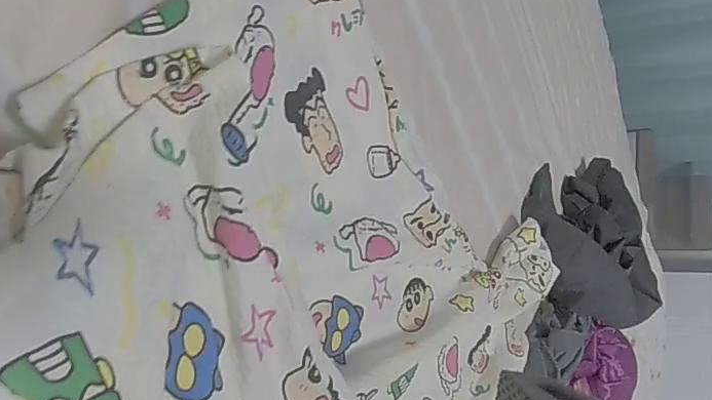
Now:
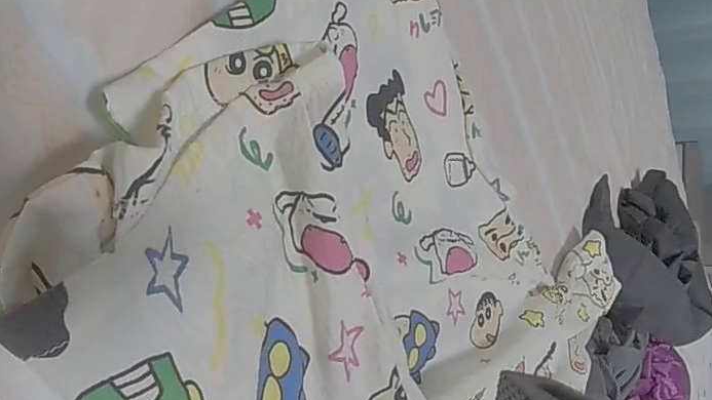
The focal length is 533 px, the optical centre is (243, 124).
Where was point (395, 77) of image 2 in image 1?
[314, 75]
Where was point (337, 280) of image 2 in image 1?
[246, 267]
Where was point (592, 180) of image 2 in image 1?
[531, 168]
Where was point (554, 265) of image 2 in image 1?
[488, 251]
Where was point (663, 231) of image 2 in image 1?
[604, 218]
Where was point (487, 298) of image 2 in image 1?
[416, 284]
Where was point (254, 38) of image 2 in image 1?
[166, 43]
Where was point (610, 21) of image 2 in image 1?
[555, 12]
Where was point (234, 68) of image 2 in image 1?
[146, 72]
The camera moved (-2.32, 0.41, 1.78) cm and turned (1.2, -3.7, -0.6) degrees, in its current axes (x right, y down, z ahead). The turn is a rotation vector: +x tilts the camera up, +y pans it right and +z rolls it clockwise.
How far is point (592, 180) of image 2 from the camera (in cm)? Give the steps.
Same point in image 1: (531, 168)
Lens distortion: too large to triangulate
Estimated depth: about 57.8 cm
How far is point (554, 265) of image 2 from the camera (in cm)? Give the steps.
Same point in image 1: (488, 251)
Lens distortion: too large to triangulate
Estimated depth: about 46.5 cm
